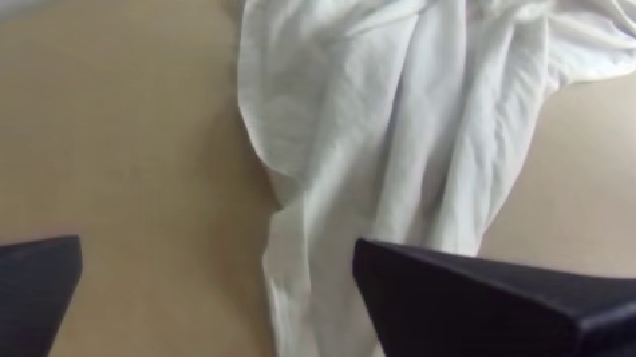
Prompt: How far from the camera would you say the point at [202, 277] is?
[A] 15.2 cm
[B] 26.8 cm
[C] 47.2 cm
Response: B

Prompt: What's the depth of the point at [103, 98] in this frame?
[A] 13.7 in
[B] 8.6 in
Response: A

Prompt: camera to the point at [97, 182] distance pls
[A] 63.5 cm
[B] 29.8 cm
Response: B

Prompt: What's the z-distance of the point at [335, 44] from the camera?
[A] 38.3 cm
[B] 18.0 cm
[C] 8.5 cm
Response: A

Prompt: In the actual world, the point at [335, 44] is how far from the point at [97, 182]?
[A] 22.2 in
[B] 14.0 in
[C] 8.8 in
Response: C

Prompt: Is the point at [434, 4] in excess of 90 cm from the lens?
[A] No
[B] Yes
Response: A

